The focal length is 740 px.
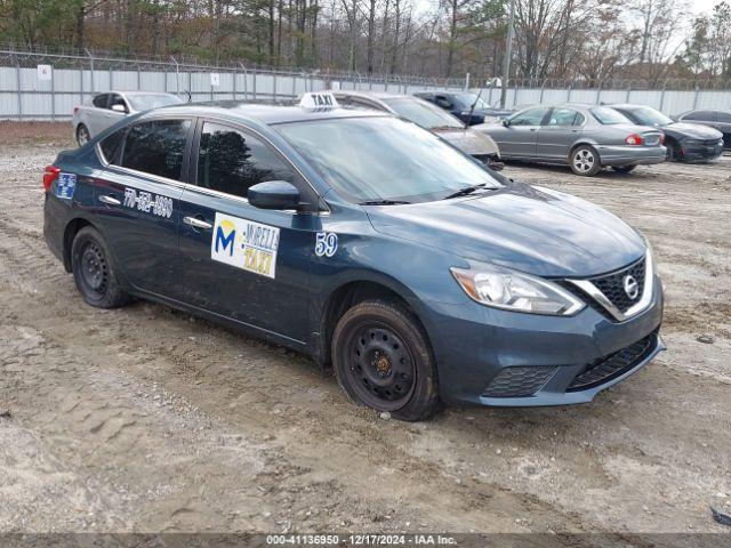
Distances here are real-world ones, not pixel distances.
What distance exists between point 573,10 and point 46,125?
4912 cm

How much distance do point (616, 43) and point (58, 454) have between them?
6906cm

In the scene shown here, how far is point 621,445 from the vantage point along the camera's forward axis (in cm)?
380

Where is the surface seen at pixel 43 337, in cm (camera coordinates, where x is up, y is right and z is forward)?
(-45, -227, 524)

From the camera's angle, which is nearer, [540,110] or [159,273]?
[159,273]

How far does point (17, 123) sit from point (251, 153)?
77.8ft

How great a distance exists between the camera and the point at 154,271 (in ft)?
16.9

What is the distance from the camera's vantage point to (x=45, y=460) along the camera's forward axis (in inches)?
141

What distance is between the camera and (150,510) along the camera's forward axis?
125 inches

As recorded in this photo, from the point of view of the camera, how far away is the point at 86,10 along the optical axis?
40.6 meters

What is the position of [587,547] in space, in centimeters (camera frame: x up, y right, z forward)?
(-110, 89, 297)

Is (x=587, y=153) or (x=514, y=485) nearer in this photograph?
(x=514, y=485)

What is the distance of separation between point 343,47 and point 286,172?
64.8 metres

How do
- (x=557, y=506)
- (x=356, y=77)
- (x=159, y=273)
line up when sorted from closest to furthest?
(x=557, y=506)
(x=159, y=273)
(x=356, y=77)

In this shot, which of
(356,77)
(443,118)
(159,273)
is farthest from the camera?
(356,77)

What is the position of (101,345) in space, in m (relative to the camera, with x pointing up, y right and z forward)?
(-0.49, -1.82, 5.11)

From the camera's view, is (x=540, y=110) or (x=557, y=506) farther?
(x=540, y=110)

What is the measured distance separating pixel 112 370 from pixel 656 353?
327cm

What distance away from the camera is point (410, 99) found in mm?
13297

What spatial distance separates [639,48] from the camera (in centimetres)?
6562

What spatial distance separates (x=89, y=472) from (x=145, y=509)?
0.46m

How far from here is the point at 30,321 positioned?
219 inches

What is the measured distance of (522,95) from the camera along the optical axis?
44125 millimetres
